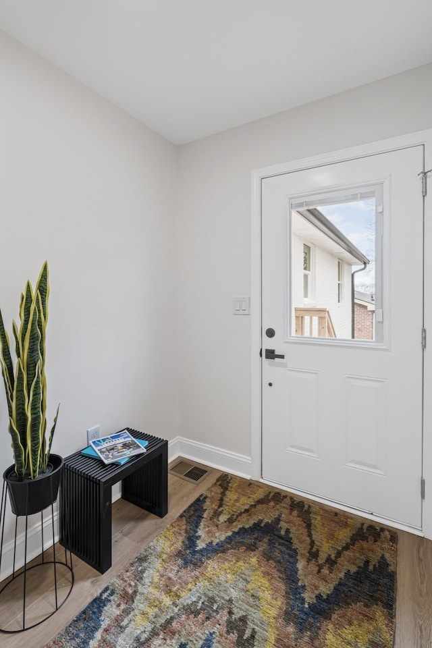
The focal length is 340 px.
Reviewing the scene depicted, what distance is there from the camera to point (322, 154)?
1.99 metres

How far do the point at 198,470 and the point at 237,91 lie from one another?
8.15 feet

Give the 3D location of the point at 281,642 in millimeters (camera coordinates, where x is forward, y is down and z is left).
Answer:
(1251, 1178, -243)

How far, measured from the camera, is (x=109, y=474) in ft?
5.31

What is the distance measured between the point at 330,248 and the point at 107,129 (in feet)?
4.97

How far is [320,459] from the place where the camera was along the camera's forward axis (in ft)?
6.88

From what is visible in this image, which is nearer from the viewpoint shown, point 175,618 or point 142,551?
point 175,618

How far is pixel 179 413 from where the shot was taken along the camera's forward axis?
2.72 metres

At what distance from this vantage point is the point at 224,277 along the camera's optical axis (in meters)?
2.42

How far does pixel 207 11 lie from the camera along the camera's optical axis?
1.41 m

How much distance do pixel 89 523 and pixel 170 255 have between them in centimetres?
179

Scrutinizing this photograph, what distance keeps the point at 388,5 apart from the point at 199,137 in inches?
53.9

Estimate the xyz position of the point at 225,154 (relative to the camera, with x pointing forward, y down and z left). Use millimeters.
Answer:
(2373, -1190, -69)

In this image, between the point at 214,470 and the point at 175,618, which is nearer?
the point at 175,618

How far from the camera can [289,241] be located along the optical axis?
7.04 feet

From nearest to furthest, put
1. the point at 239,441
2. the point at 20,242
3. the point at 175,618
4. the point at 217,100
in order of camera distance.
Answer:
the point at 175,618
the point at 20,242
the point at 217,100
the point at 239,441

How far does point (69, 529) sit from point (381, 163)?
99.3 inches

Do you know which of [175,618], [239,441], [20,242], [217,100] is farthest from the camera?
[239,441]

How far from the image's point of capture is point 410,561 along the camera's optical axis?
1.62m

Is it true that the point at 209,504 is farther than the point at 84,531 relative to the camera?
Yes

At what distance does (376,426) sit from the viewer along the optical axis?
1909 mm

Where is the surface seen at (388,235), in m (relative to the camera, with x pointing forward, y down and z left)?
(1.83, -0.48, -0.93)

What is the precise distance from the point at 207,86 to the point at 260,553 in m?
2.51
